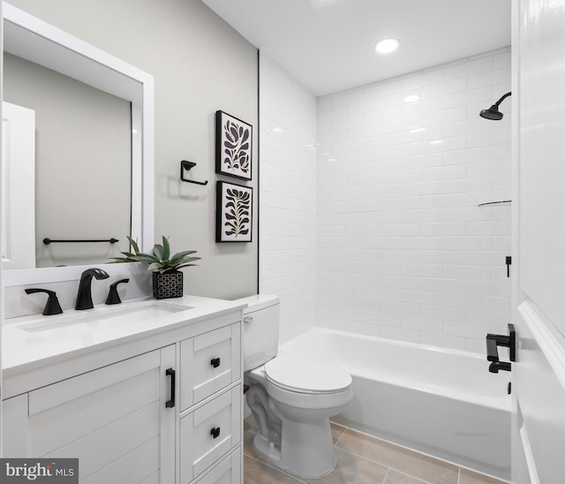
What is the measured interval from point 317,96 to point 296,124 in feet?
1.72

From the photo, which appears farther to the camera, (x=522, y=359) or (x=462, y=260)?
(x=462, y=260)

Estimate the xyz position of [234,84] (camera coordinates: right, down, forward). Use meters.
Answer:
(-0.32, -1.06, 2.23)

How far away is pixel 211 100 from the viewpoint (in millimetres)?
2049

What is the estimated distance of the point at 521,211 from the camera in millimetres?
656

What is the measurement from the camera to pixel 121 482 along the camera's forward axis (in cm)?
99

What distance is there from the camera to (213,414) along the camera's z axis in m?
1.32

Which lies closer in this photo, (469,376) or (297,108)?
(469,376)

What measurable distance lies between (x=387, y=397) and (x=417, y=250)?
118cm

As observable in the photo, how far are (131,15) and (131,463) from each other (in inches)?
73.4

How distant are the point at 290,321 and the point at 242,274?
74cm

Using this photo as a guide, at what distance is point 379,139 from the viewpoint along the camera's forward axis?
9.45 ft

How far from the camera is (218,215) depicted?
2.08 meters

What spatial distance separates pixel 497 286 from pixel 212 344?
2153mm

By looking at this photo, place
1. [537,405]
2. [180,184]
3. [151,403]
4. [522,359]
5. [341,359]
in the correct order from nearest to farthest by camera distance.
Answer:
[537,405] < [522,359] < [151,403] < [180,184] < [341,359]

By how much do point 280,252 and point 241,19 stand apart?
5.32 feet

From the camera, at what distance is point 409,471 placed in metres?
1.85

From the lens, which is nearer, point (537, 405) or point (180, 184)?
point (537, 405)

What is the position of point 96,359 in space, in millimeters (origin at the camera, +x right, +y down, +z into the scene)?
(-516, 327, 922)

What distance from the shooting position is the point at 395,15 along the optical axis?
6.77 ft

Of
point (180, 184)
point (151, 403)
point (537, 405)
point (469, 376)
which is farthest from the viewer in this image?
point (469, 376)

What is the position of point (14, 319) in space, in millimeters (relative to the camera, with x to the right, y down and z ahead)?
(-952, 275, 1180)

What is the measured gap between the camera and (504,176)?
2.39 meters
